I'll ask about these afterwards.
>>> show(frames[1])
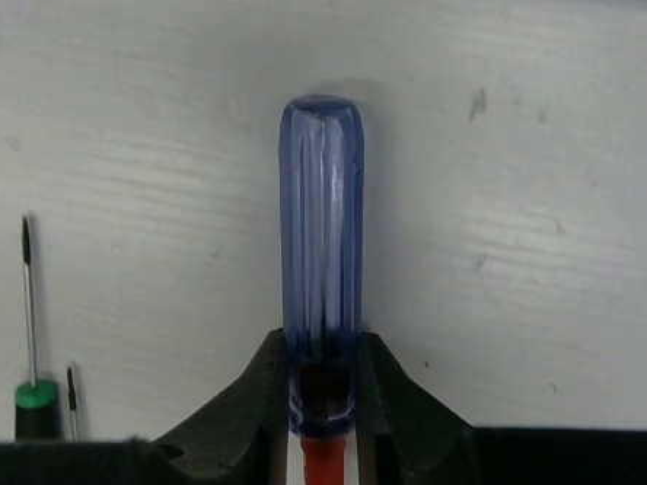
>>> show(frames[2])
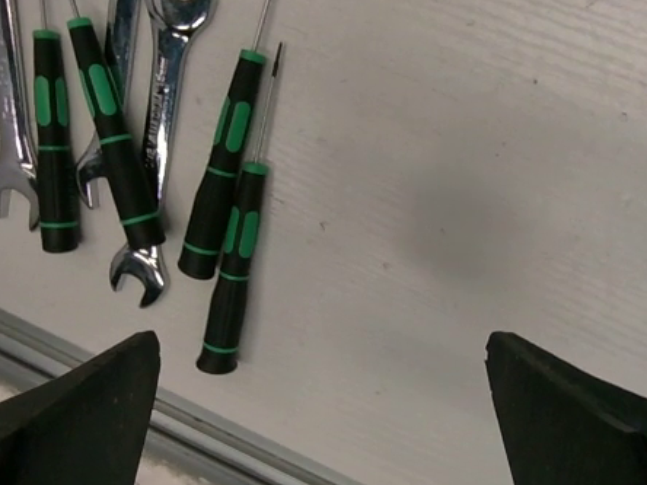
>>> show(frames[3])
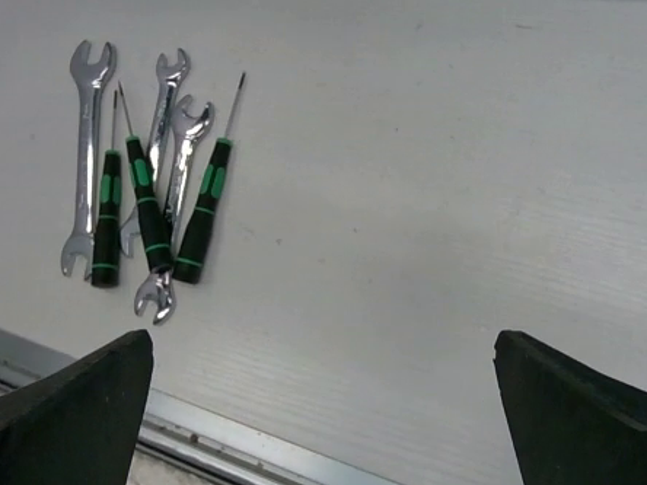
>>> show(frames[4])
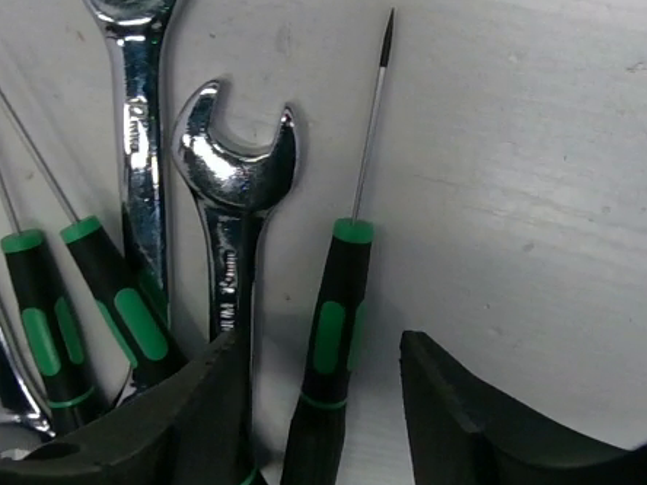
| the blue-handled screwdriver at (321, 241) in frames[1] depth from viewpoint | 4.8 inches |
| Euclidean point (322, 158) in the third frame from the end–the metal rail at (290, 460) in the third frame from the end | 5.9 inches |
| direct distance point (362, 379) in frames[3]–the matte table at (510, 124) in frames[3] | 6.6 inches |
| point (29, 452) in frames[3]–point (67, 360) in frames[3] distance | 13.3 inches |
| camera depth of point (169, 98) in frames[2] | 9.6 inches |
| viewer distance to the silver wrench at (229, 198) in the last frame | 5.6 inches |
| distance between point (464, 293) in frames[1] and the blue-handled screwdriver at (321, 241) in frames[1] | 1.7 inches |
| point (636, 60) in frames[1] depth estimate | 4.8 inches |
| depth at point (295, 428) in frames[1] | 5.4 inches |
